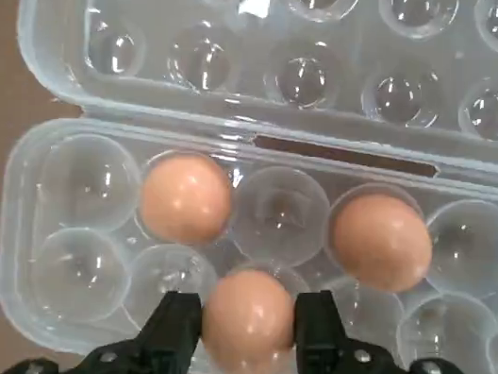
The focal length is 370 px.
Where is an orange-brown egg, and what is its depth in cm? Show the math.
Location: (187, 189)
Endpoints: (185, 154), (185, 244)
Span in pixels = 244 - 154 = 90 px
Physical span ≈ 4.0 cm
Distance from the camera = focal length × physical span / span in pixels = 370 × 4.0 / 90 = 16.4 cm
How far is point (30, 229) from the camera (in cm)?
17.6
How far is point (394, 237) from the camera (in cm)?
15.6
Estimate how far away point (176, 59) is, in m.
0.18
